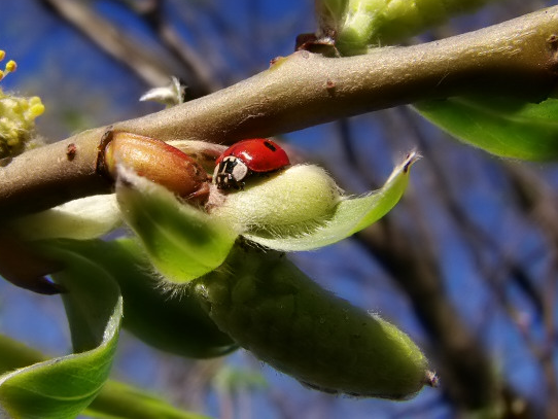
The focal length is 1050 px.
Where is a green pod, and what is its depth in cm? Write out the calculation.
Position in the image: (309, 328)
Opposite edges: (206, 275), (432, 384)
Span in the image = √((432 - 206)² + (384 - 275)²) = 251 px
True span ≈ 1.6 cm
Distance = focal length · true span / span in the image = 1050 · 1.6 / 251 = 6.7 cm
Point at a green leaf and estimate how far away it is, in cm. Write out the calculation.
Position in the image: (152, 300)
Opposite edges: (54, 240), (218, 355)
Span in the image = √((218 - 54)² + (355 - 240)²) = 200 px
True span ≈ 1.5 cm
Distance = focal length · true span / span in the image = 1050 · 1.5 / 200 = 7.9 cm
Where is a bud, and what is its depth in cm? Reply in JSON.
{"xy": [155, 164], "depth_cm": 6.6}
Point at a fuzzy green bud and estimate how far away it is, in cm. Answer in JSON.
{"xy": [280, 202], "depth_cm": 6.8}
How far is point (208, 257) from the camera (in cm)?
6.5
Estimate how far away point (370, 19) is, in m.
0.080
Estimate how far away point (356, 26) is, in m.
0.079
